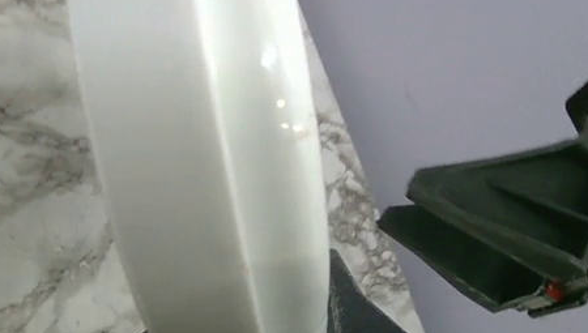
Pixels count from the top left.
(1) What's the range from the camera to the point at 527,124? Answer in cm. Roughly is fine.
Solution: Maybe 61 centimetres.
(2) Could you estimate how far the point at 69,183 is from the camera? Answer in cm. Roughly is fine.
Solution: 37 centimetres from the camera.
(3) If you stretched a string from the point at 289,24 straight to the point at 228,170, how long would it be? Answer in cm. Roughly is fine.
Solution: The distance is about 2 centimetres.
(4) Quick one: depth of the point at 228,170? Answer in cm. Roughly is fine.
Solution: I'd estimate 6 centimetres.
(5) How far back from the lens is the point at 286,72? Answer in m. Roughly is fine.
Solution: 0.07 metres or so.
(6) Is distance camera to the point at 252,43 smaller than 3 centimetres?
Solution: no
